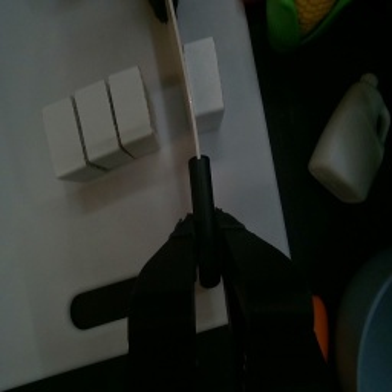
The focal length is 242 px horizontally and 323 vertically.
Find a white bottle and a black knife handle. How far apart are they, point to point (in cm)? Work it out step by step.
White bottle: at (356, 138), depth ~ 16.9 cm
Black knife handle: at (198, 192), depth ~ 12.4 cm
Gap across the image ~ 11.6 cm
Depth gap = 16.9 - 12.4 = 4.5 cm
Straight-line distance = sqrt(gap across the image**2 + depth gap**2) = sqrt(11.6**2 + 4.5**2) = 12.4 cm
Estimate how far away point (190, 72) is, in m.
0.156
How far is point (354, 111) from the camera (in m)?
0.172
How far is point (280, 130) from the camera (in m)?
0.194
